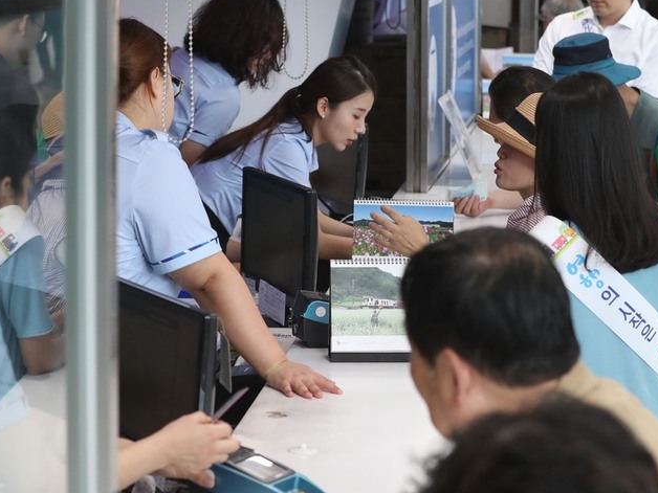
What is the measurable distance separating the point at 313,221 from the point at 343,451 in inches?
30.0

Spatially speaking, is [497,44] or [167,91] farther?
[497,44]

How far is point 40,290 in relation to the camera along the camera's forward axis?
4.49 feet

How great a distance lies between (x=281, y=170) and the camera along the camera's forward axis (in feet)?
12.2

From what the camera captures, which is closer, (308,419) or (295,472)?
(295,472)

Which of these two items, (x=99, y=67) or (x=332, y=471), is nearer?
(x=99, y=67)

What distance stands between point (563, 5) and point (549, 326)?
6.38m

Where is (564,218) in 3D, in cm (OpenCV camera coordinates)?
(44, -5, 238)

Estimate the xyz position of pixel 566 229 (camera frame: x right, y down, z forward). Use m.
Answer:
(0.43, -0.03, 2.31)

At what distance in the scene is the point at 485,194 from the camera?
14.9 ft

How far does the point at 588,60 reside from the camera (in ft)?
12.4

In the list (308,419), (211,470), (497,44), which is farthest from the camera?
(497,44)

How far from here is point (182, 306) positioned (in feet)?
6.73

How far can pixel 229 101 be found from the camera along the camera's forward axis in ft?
14.2

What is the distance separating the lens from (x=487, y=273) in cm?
145

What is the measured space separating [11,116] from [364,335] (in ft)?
5.81

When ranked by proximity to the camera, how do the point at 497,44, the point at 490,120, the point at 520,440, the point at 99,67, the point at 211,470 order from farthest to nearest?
the point at 497,44, the point at 490,120, the point at 211,470, the point at 99,67, the point at 520,440

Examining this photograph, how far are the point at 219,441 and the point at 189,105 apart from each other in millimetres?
2523

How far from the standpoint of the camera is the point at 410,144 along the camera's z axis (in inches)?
202

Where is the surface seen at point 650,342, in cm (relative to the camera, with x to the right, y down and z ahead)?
(60, 18, 237)

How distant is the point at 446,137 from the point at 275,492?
13.2 feet

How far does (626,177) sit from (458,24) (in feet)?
12.6

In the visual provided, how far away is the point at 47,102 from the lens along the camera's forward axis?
4.28ft
